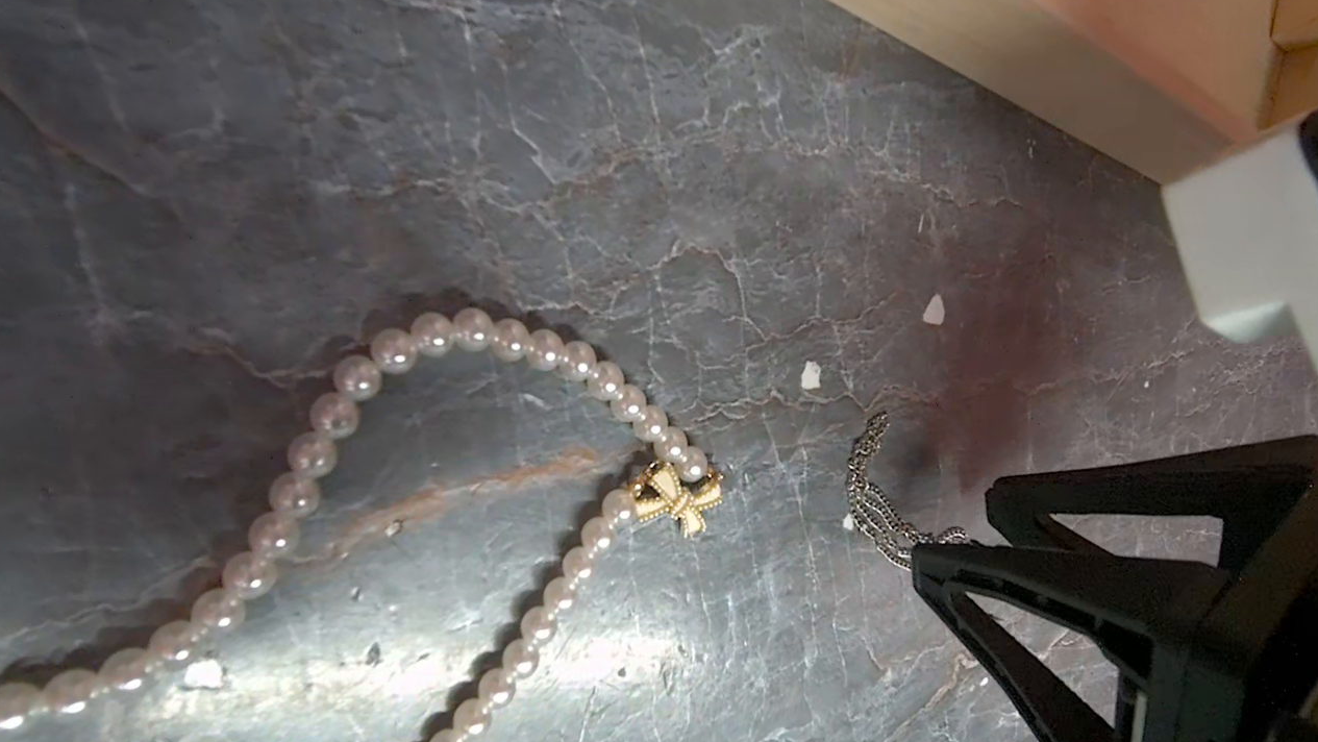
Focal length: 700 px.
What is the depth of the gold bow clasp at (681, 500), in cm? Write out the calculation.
Real size ≈ 1.9 cm
Edges: (632, 492), (712, 506)
Size in the image = √((712 − 632)² + (506 − 492)²) = 81 px
Depth = focal length × real size ÷ size in the image = 700 × 1.9 ÷ 81 = 16.4 cm
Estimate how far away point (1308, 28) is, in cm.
26.6
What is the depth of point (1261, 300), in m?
0.11
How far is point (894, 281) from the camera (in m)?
0.20
